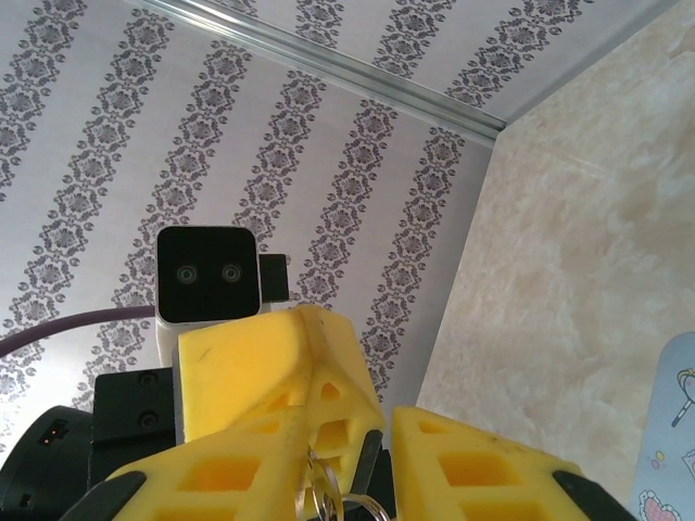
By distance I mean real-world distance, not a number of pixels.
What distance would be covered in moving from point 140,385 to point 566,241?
41.0 cm

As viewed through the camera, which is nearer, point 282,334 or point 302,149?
point 282,334

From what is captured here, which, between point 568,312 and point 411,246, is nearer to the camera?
point 568,312

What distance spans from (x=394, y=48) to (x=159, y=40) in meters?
0.390

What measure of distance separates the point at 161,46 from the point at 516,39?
1.819 ft

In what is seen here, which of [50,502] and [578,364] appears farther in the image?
[578,364]

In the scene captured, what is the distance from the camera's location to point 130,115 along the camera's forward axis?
688mm

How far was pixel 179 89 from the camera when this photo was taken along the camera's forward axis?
702mm

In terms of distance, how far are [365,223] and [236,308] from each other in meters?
0.569

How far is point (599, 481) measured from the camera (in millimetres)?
296

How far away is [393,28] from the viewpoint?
2.033ft

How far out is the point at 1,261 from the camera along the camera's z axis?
2.128 ft

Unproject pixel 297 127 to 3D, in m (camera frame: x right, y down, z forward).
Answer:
(-0.087, -0.235, 0.729)

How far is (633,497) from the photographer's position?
187 mm

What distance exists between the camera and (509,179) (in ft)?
2.014

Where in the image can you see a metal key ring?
(337, 495)

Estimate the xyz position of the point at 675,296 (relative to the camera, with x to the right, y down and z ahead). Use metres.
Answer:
(0.223, 0.022, 0.287)

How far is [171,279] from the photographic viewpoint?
0.174 m
